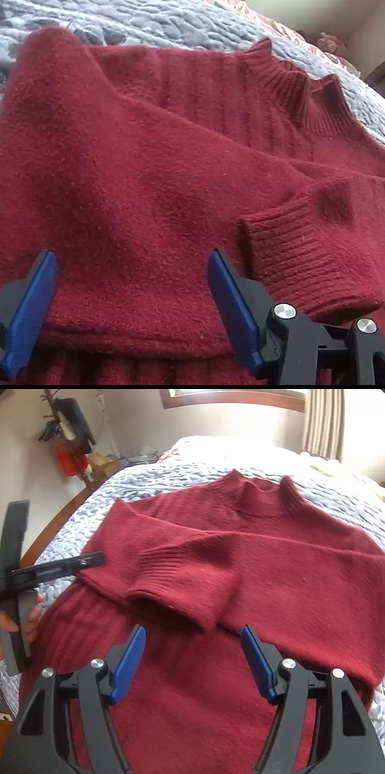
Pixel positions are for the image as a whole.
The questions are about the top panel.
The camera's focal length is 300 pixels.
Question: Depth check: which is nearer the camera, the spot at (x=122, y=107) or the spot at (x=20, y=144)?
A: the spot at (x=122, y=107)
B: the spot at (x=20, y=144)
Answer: B: the spot at (x=20, y=144)

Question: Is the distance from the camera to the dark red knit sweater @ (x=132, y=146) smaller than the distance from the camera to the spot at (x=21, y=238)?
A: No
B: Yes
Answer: A: No

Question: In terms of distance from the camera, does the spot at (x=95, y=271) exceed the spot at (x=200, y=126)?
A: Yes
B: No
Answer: B: No

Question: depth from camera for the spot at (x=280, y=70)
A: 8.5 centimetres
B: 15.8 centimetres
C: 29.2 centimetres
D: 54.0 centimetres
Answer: C: 29.2 centimetres

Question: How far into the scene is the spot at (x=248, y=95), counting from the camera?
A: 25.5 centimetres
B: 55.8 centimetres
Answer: A: 25.5 centimetres

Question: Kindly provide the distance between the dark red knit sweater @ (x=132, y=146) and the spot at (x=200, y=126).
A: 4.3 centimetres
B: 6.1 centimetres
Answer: B: 6.1 centimetres

